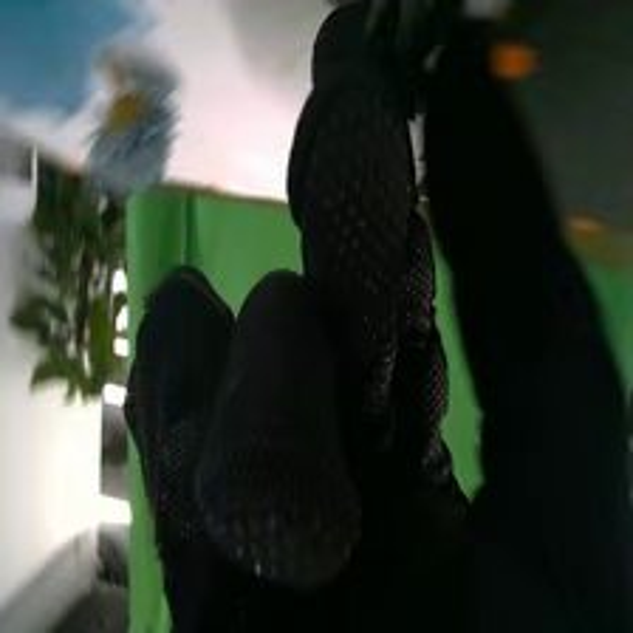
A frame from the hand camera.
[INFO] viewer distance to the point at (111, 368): 2.4 meters
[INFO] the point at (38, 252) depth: 2.2 meters
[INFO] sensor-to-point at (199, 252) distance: 1.3 meters
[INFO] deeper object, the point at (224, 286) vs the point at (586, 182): The point at (224, 286)
